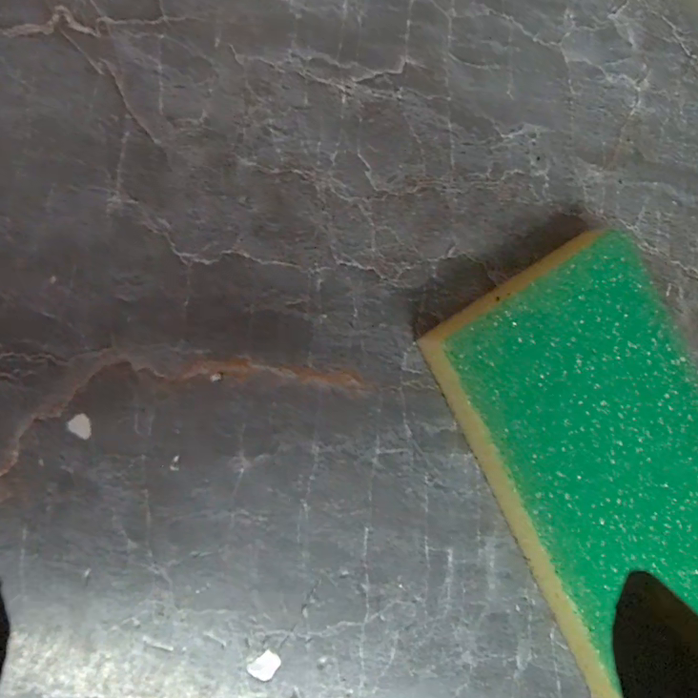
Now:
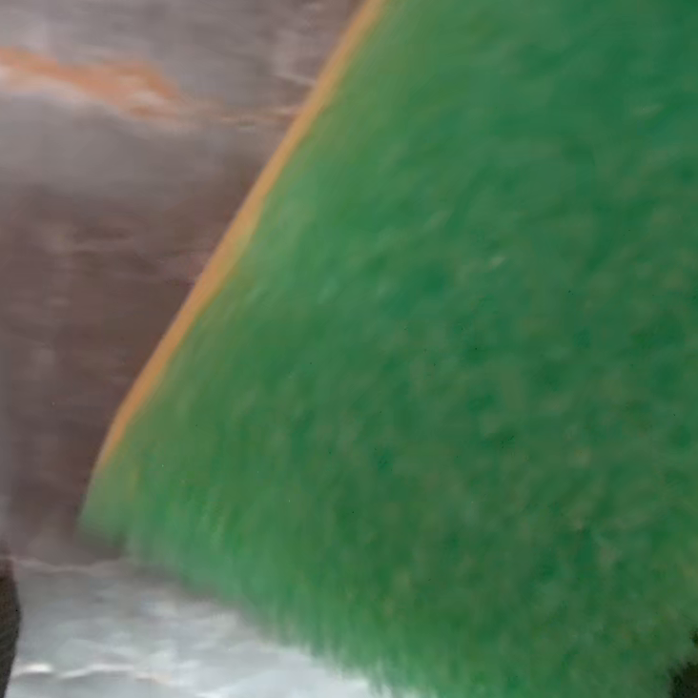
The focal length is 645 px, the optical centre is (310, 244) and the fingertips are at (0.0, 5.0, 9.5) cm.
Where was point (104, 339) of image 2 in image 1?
[331, 495]
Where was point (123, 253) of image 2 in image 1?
[342, 450]
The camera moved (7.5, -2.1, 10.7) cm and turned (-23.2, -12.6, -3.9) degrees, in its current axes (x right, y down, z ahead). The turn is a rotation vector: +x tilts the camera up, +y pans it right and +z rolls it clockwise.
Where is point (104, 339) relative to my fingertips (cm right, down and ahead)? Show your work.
Same point in image 1: (331, 495)
Lens distortion: small
Without the rotation = (331, 495) rotated by (23.2, 12.6, 3.9) degrees = (464, 230)
Parallax in x = 464 - 104 = 360 px
Pixels from centre = 464 - 310 = 154 px
Depth = (focal length × move right - pixels from centre × move ahead) / parallax = (645 × 7.5 - 154 × 10.7) / 360 = (4837.5 - 1647.8) / 360 = 3189.7 / 360 = 8.9 cm
Right of the camera = (x - centre x) × depth / focal length = (104 - 310) × 8.9 / 645 = -2.8 cm
Down from the camera = (y - centre y) × depth / focal length = (339 - 244) × 8.9 / 645 = 1.3 cm
Offset = (right, down, depth) - fingertips = (-2.8, 1.3, 8.9) - (0.0, 5.0, 9.5) = (-2.8, -3.7, -0.6) cm
Would the fingertips close on that exact spot? no
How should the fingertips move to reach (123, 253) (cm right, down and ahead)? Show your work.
Same point in image 1: (342, 450)
Lens distortion: small
Without the rotation = (342, 450) rotated by (23.2, 12.6, 3.9) degrees = (480, 190)
Parallax in x = 480 - 123 = 357 px
Pixels from centre = 480 - 310 = 170 px
Depth = (focal length × move right - pixels from centre × move ahead) / parallax = (645 × 7.5 - 170 × 10.7) / 357 = (4837.5 - 1819) / 357 = 3018.5 / 357 = 8.5 cm
Right of the camera = (x - centre x) × depth / focal length = (123 - 310) × 8.5 / 645 = -2.5 cm
Down from the camera = (y - centre y) × depth / focal length = (253 - 244) × 8.5 / 645 = 0.1 cm
Offset = (right, down, depth) - fingertips = (-2.5, 0.1, 8.5) - (0.0, 5.0, 9.5) = (-2.5, -4.9, -1.0) cm
Would the fingertips close on that exact spot? no
